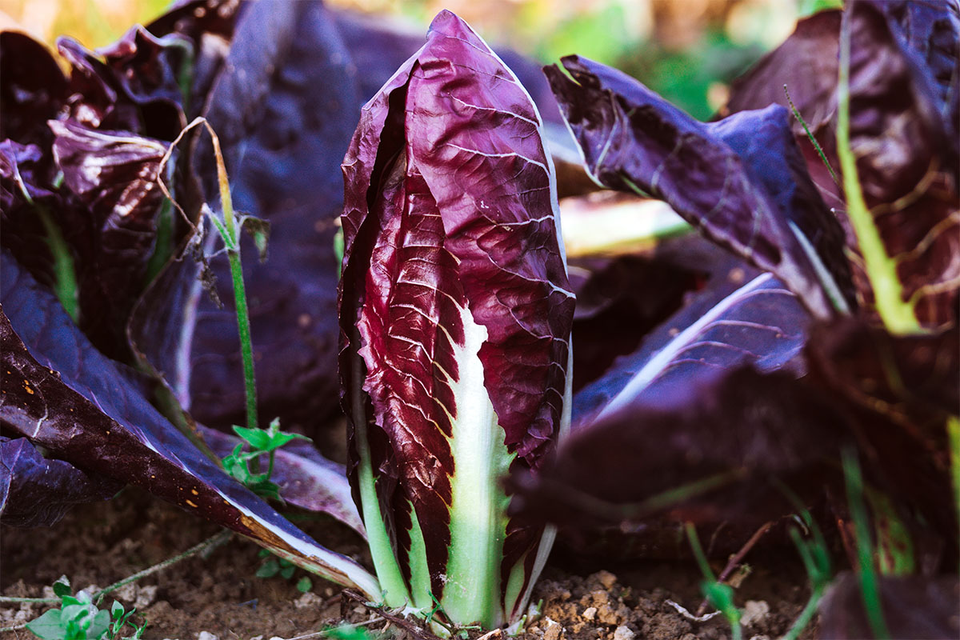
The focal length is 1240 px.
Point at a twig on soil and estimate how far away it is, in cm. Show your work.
Position in the image: (166, 562)
Edges: (54, 601), (231, 532)
Size in pixels = √((231 - 54)² + (601 - 532)²) = 190 px
Physical size ≈ 6.7 cm
Depth = focal length × physical size / size in pixels = 1240 × 6.7 / 190 = 43.7 cm
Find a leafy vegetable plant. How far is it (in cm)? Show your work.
Position in the image: (450, 328)
Edges: (446, 11), (455, 621)
Size in pixels = √((455 - 446)² + (621 - 11)²) = 610 px
Physical size ≈ 18.7 cm
Depth = focal length × physical size / size in pixels = 1240 × 18.7 / 610 = 38.0 cm
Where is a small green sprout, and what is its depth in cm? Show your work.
Position in the image: (251, 458)
Edges: (249, 489), (274, 418)
Size in pixels = √((274 - 249)² + (489 - 418)²) = 75 px
Physical size ≈ 2.6 cm
Depth = focal length × physical size / size in pixels = 1240 × 2.6 / 75 = 43.0 cm
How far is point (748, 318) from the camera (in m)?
0.430
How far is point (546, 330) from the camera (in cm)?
37.7
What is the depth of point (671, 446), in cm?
29.8
